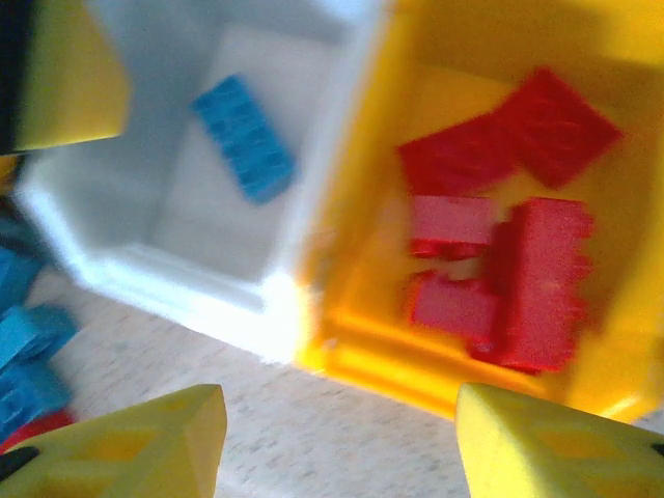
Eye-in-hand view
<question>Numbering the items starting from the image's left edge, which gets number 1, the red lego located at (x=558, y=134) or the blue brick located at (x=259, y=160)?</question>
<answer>The blue brick</answer>
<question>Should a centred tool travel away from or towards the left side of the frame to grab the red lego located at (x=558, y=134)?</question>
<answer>Away from</answer>
